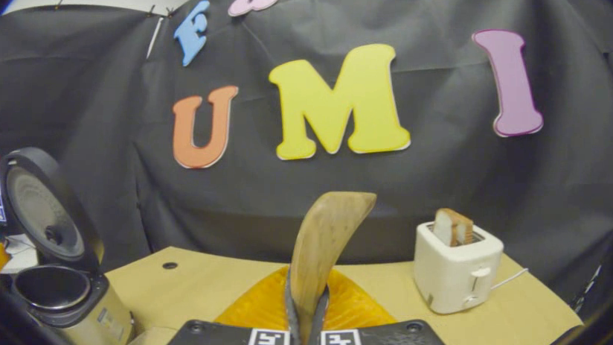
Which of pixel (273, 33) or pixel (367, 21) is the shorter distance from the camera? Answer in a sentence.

Comparing how far pixel (273, 33) and pixel (367, 21) are from the camera, the nearer is pixel (367, 21).

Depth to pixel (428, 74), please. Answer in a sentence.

Along the camera's viewing axis, pixel (428, 74) is 0.492 meters out.

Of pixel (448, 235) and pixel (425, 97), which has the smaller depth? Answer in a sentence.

The nearer to the camera, of pixel (448, 235) and pixel (425, 97), is pixel (448, 235).

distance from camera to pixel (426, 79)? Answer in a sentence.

Pixel (426, 79) appears at a camera distance of 0.496 meters.

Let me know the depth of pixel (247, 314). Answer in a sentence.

The camera is separated from pixel (247, 314) by 0.085 meters.

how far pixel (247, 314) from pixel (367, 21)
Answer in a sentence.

Going straight from pixel (247, 314) to pixel (367, 21) covers 0.756 meters.

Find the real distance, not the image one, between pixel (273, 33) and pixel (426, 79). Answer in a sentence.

Measured point to point, pixel (273, 33) and pixel (426, 79) are 0.526 meters apart.

